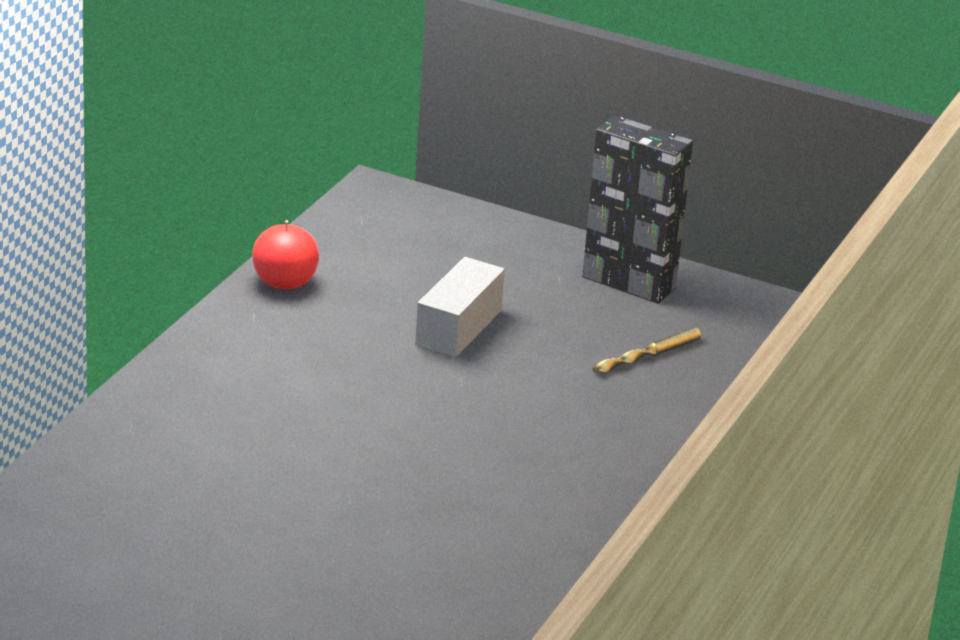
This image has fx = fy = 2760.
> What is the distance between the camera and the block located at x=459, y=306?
2.61 m.
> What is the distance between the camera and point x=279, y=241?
2.67 m.
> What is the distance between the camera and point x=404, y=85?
5.18 m.
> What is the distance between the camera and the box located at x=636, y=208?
2.69 m.
